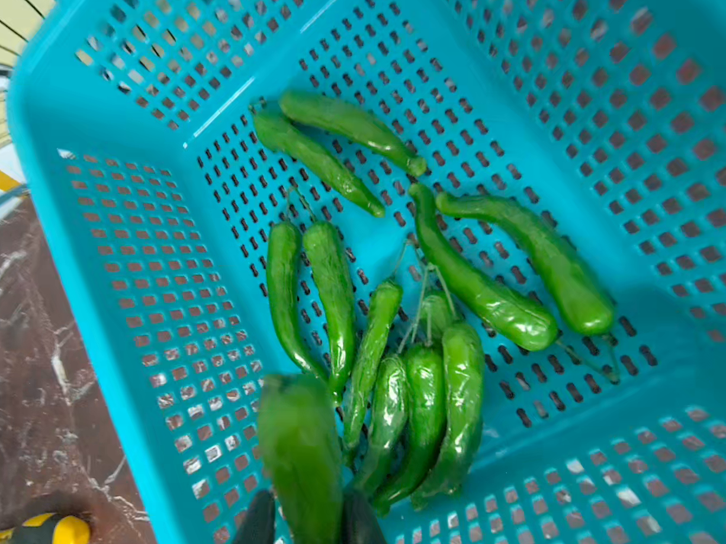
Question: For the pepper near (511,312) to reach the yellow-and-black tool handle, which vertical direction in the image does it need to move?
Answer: Down.

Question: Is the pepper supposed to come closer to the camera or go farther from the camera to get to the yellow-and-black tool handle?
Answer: Farther.

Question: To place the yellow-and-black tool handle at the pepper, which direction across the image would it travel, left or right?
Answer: Right.

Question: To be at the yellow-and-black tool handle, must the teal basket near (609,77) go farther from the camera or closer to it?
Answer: Farther.

